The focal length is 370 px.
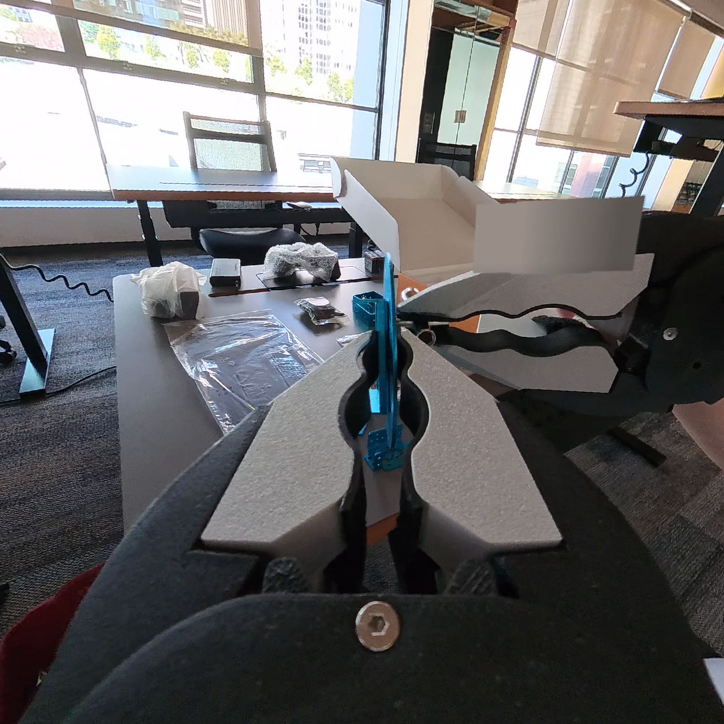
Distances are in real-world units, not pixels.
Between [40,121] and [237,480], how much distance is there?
3.882 m

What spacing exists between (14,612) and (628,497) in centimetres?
177.6

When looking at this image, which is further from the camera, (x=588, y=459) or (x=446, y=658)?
(x=588, y=459)

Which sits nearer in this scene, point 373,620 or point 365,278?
point 373,620

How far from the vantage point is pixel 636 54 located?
4664 millimetres

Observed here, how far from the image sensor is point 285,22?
10.260 feet

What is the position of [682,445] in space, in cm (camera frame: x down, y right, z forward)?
(35.8, 140.0, 149.5)

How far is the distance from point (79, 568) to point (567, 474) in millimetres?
1288

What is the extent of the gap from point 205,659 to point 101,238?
3715 mm

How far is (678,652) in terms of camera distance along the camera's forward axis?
4.7 cm

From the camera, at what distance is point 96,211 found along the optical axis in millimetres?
2929

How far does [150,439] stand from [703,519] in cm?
166.2

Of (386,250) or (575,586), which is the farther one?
(386,250)

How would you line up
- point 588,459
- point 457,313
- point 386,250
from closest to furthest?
point 457,313, point 386,250, point 588,459

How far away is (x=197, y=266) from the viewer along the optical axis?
2.878 meters

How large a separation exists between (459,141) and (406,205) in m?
3.402

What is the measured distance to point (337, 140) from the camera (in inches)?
148.59

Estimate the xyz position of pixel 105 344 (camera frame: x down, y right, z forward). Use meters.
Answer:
(-0.091, -1.233, 1.929)

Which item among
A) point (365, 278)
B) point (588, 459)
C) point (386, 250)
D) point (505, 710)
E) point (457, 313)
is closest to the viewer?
point (505, 710)

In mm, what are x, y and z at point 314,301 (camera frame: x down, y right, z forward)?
(-116, -82, 709)

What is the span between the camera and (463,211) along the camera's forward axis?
937mm

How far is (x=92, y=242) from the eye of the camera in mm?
3050

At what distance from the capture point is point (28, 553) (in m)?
1.025
